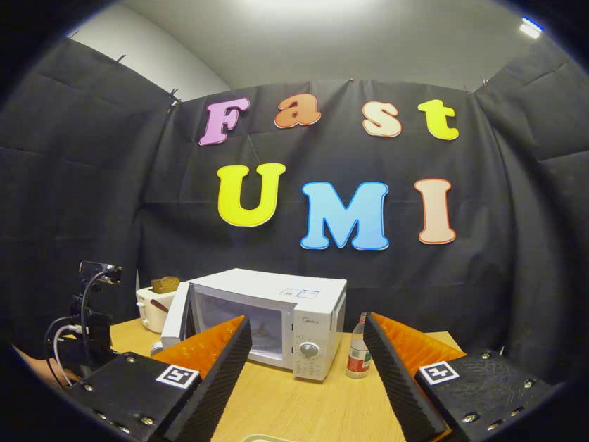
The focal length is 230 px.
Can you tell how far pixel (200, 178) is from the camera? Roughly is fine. 104 cm
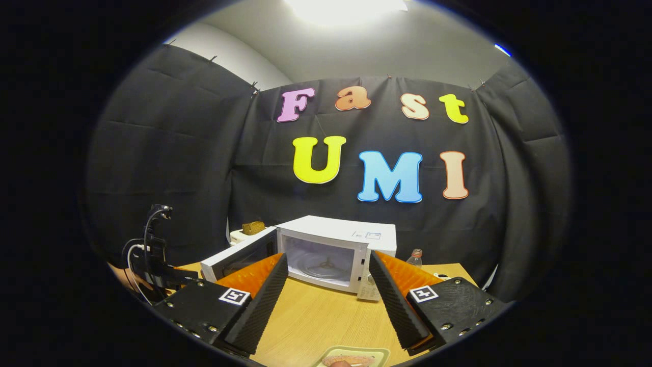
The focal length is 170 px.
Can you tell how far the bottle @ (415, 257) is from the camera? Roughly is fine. 40 cm
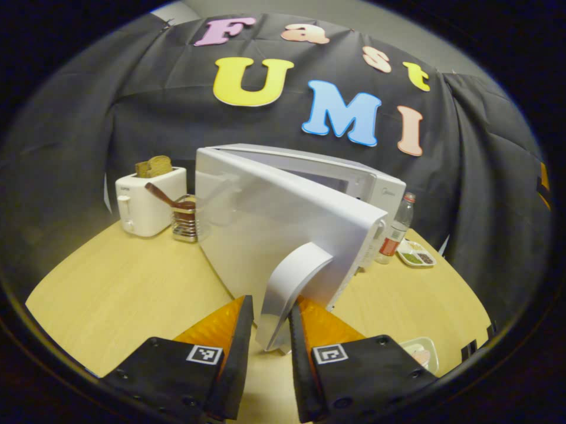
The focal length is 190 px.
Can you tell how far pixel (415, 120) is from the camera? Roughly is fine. 72 cm
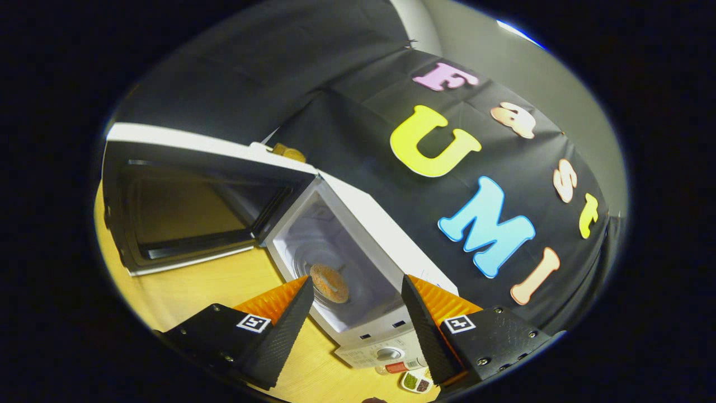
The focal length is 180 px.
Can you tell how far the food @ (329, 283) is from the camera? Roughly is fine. 34 cm
